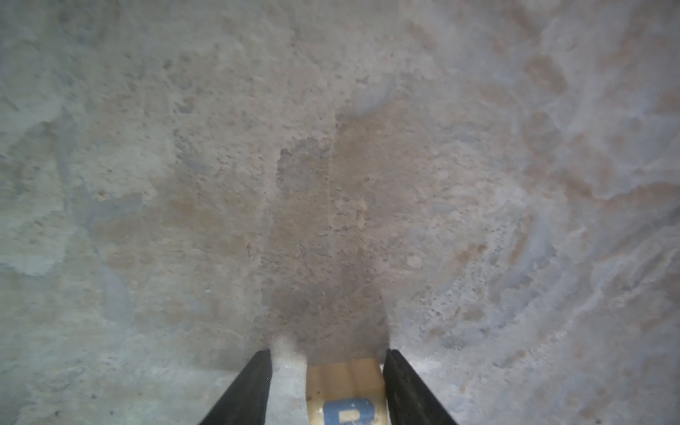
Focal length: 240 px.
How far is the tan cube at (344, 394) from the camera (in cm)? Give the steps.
Physical size: about 2.9 cm
Opposite edges: (306, 397), (385, 391)
Size in the image = sqrt((385 - 306)^2 + (397 - 391)^2) = 79 px
Depth = focal length * physical size / size in the image = 240 * 2.9 / 79 = 8.8 cm
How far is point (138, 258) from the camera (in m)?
0.087
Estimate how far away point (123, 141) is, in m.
0.079
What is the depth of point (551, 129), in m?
0.085
